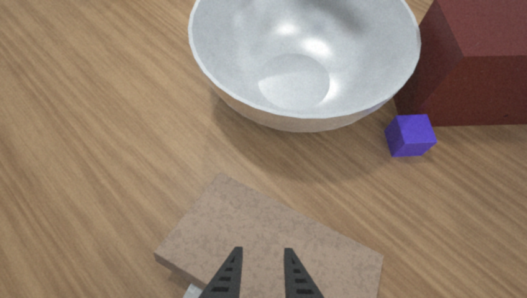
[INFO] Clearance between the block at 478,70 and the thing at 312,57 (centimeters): 0.7
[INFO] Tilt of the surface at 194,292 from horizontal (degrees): 0
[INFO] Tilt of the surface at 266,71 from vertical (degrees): 90
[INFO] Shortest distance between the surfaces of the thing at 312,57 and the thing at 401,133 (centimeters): 2.3
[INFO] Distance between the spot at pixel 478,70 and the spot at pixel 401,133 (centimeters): 6.9
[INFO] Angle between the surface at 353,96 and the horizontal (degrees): 39
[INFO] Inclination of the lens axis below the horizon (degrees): 63
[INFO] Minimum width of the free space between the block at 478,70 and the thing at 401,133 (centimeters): 0.3
